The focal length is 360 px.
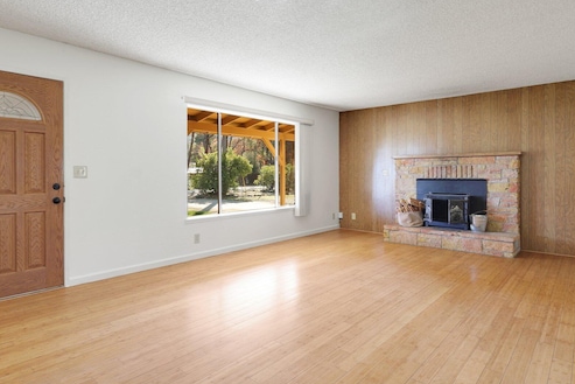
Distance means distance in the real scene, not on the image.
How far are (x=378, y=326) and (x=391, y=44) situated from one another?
8.72 feet

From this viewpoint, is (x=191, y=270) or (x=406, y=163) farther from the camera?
(x=406, y=163)

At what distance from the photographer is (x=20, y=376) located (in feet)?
6.96

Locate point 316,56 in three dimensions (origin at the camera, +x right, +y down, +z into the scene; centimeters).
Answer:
(33, -151, 389)

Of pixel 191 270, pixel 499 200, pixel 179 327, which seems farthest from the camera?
pixel 499 200

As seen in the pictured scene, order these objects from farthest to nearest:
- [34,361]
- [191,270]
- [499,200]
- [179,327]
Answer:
1. [499,200]
2. [191,270]
3. [179,327]
4. [34,361]

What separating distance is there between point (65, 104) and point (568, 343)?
477cm

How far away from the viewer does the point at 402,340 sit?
253 cm

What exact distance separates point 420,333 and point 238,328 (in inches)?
53.0

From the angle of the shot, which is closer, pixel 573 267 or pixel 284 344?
pixel 284 344

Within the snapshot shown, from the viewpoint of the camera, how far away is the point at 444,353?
7.69 feet

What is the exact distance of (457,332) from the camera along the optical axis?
2.65 m

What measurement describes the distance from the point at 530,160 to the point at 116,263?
5.81 metres

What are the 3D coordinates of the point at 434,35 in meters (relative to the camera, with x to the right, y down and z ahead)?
(1.39, -1.48, 3.30)

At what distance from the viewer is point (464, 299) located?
3313 mm

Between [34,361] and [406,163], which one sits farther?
[406,163]

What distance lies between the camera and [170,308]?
10.3 feet

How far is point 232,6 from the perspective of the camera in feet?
8.96

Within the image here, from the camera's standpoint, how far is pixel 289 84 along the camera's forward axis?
512cm

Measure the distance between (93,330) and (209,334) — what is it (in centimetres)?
88

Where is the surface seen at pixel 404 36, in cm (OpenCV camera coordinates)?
(112, -148, 333)

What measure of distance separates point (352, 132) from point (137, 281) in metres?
4.96

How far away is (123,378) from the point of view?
2.09 metres
